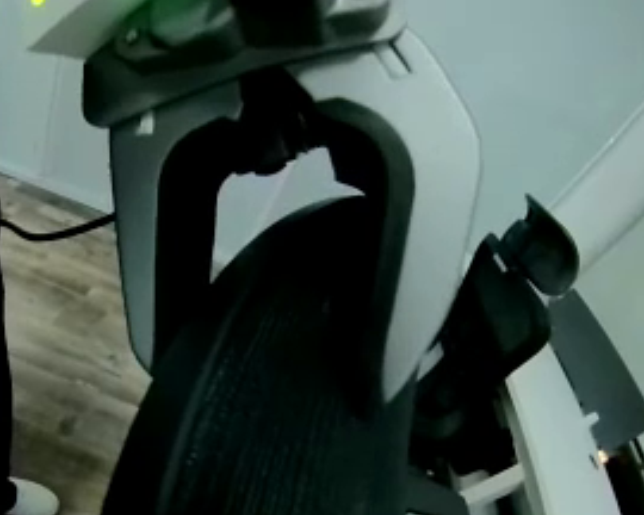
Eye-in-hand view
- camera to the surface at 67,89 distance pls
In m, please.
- Roughly 1.434 m.
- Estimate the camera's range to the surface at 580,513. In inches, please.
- Roughly 29.7 in.
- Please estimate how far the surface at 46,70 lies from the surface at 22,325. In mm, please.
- Roughly 1192 mm.
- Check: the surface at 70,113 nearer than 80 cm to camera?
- No.
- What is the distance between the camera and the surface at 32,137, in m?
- Roughly 1.525 m.
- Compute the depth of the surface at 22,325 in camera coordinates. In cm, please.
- Roughly 106.9 cm.
